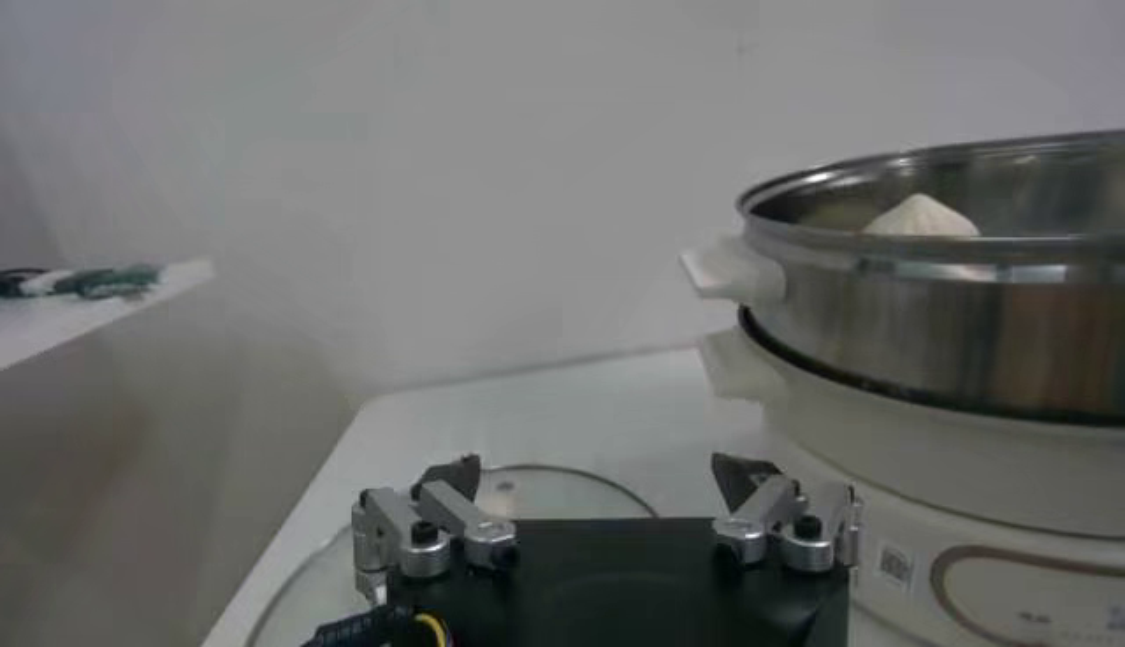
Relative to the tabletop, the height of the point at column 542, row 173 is 232 mm.
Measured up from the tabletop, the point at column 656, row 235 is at 142 mm.
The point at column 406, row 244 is 179 mm above the tabletop.
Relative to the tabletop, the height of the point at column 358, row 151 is 288 mm.
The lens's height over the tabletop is 282 mm.
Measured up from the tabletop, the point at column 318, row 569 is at 0 mm.
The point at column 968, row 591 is 57 mm above the tabletop.
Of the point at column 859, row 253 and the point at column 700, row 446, the point at column 700, row 446 is lower.
